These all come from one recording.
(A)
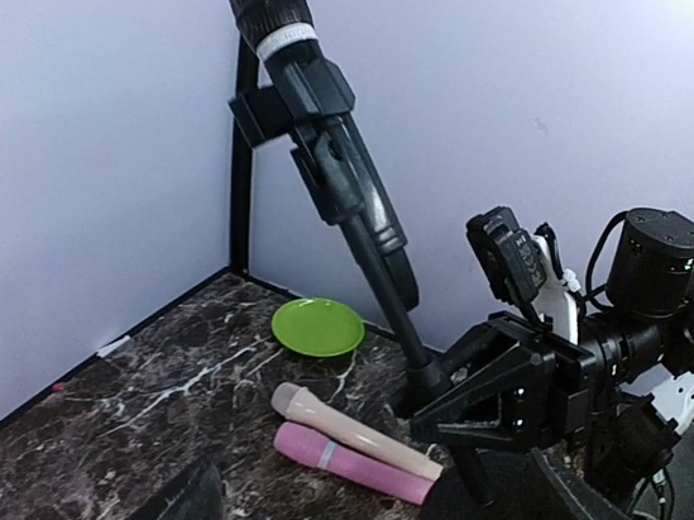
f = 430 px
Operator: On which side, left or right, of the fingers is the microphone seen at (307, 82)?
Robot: left
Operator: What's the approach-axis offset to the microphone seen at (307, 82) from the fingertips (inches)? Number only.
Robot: 6.1
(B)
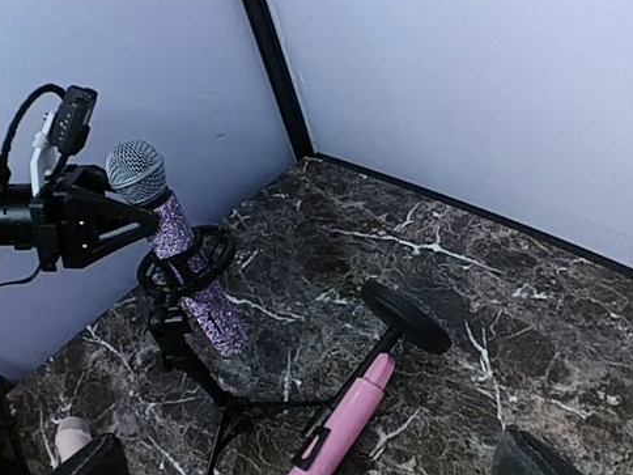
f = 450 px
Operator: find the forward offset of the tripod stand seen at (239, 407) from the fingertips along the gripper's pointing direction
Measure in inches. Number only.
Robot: 10.3
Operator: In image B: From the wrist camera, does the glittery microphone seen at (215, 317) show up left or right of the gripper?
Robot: left
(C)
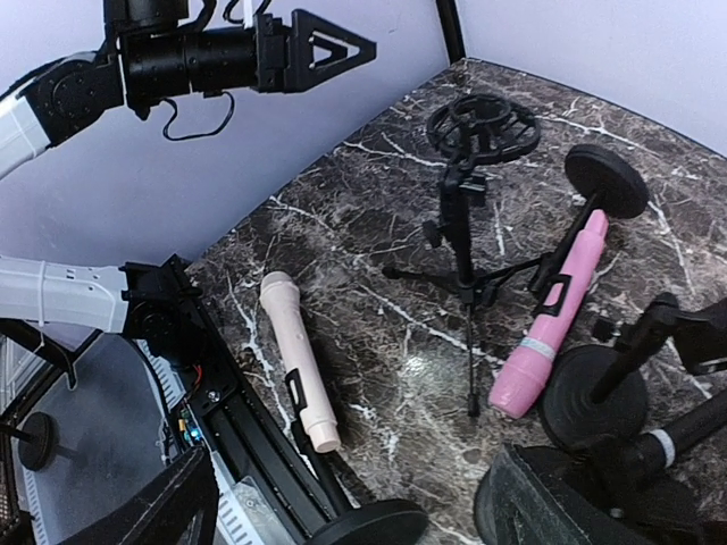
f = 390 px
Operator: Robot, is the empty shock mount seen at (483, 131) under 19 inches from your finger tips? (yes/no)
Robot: yes
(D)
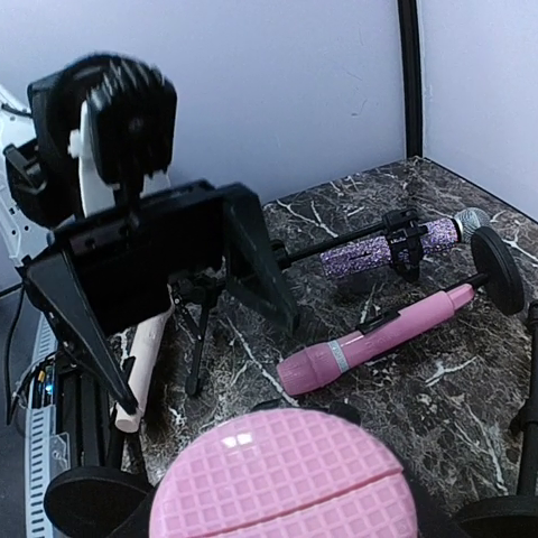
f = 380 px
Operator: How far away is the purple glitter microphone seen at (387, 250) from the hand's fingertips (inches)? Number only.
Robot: 16.0
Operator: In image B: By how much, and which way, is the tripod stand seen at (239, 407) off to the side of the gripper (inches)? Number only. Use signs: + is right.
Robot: -3.0
